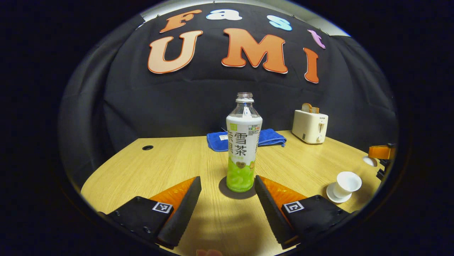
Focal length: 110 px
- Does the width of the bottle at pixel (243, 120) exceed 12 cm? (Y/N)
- N
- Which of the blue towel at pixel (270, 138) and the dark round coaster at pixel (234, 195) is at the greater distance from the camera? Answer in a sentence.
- Ranking the blue towel at pixel (270, 138) and the dark round coaster at pixel (234, 195) by depth, the farther comes out as the blue towel.
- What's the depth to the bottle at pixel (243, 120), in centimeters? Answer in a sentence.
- The distance from the camera to the bottle at pixel (243, 120) is 17.0 cm.
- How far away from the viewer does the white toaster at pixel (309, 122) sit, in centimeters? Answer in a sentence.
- The white toaster at pixel (309, 122) has a depth from the camera of 40.9 cm.
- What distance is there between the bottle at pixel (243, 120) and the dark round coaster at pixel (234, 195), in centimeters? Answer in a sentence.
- Going straight from the bottle at pixel (243, 120) to the dark round coaster at pixel (234, 195) covers 18.0 cm.
